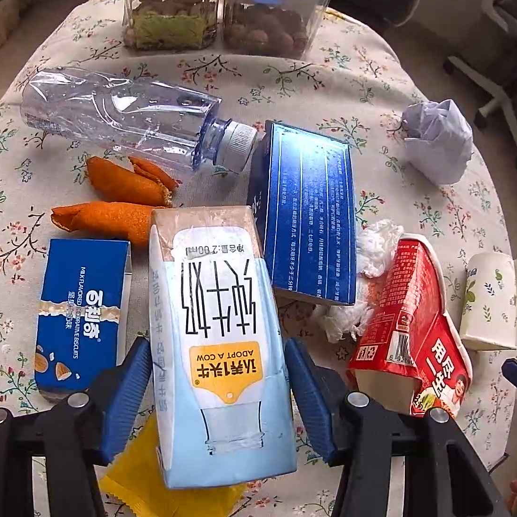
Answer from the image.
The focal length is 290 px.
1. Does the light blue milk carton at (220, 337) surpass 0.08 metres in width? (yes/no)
No.
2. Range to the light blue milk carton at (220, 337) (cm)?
About 10.6 centimetres.
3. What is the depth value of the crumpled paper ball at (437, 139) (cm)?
About 17.4 centimetres.
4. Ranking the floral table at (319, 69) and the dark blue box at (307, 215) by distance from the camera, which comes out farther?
The floral table.
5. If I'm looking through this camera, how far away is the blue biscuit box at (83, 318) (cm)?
About 15.1 centimetres.
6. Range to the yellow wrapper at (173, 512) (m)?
About 0.116 metres.
